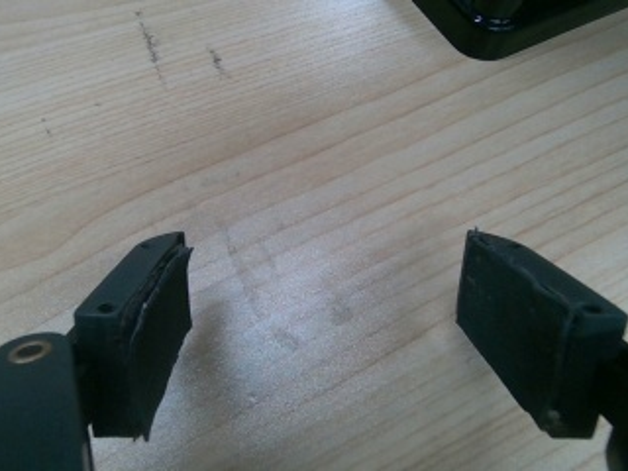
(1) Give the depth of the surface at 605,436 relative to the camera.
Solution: 9.1 centimetres
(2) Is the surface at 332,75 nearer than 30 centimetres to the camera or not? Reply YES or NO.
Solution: YES
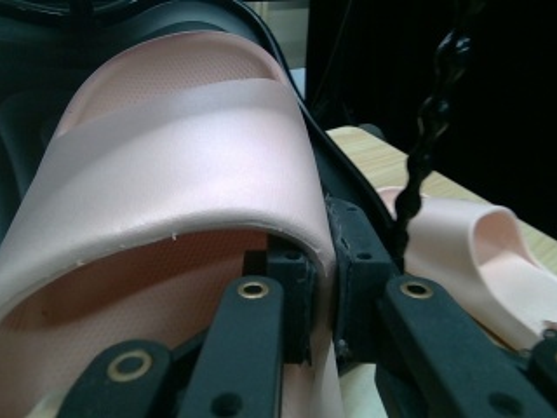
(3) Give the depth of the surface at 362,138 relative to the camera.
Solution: 61.6 centimetres
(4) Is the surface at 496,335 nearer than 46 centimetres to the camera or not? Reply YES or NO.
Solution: YES
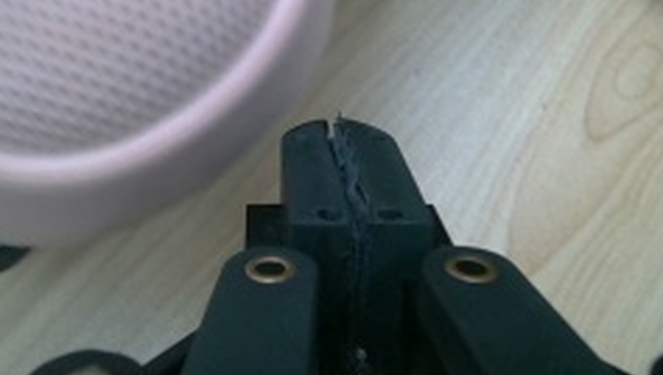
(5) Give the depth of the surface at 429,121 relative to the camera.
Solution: 20.7 centimetres
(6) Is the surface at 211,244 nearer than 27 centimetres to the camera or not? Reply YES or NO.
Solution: YES
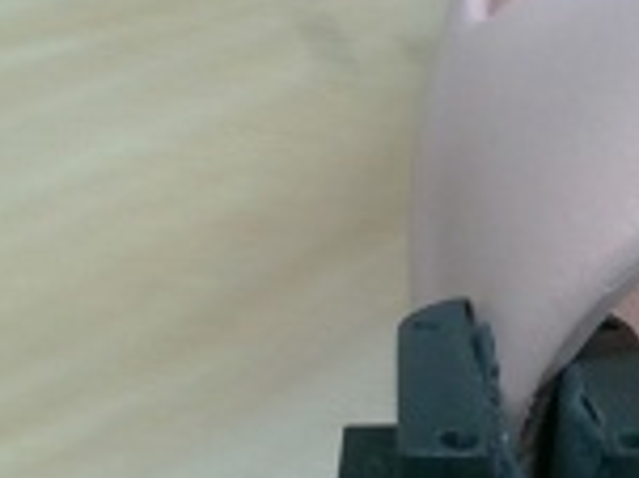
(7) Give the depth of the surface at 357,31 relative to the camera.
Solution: 24.1 centimetres
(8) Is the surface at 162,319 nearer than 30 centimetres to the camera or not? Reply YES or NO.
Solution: YES
